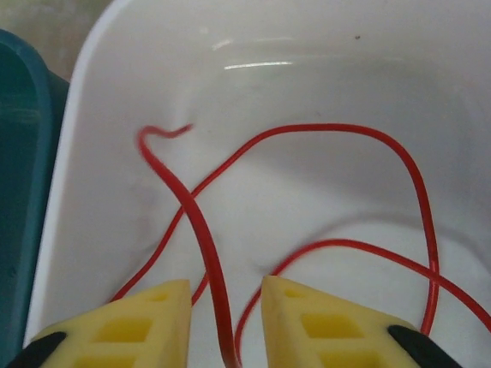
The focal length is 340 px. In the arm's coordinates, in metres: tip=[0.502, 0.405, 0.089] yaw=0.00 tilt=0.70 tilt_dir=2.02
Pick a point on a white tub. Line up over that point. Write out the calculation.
White tub: at (239, 47)
Where the gripper would land: (273, 266)
Error right in the picture ≈ -0.007 m
Error up in the picture ≈ 0.099 m
Picture right, in the arm's axes = (cos(yaw), sin(yaw)) = (cos(0.00), sin(0.00)) = (1.000, 0.000)
Picture up, in the arm's axes = (-sin(yaw), cos(yaw)) = (0.000, 1.000)
Move = error right × picture right + error up × picture up = -0.007 × (1.000, 0.000) + 0.099 × (0.000, 1.000) = (-0.007, 0.099) m
New position = tip + move = (0.502, 0.405) + (-0.007, 0.099) = (0.495, 0.504) m
Length of the move = √((-0.007)² + 0.099²) = 0.099 m
Lined up to begin with (within 0.02 m)? 0.099 ≥ 0.02, so no
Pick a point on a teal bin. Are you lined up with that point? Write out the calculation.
Teal bin: at (3, 97)
Where the gripper would land: (273, 266)
Error right in the picture ≈ -0.164 m
Error up in the picture ≈ 0.101 m
Picture right, in the arm's axes = (cos(yaw), sin(yaw)) = (cos(0.00), sin(0.00)) = (1.000, 0.000)
Picture up, in the arm's axes = (-sin(yaw), cos(yaw)) = (0.000, 1.000)
Move = error right × picture right + error up × picture up = -0.164 × (1.000, 0.000) + 0.101 × (0.000, 1.000) = (-0.164, 0.101) m
New position = tip + move = (0.502, 0.405) + (-0.164, 0.101) = (0.338, 0.506) m
Length of the move = √((-0.164)² + 0.101²) = 0.193 m
Lined up (within 0.02 m)? 0.193 ≥ 0.02, so no
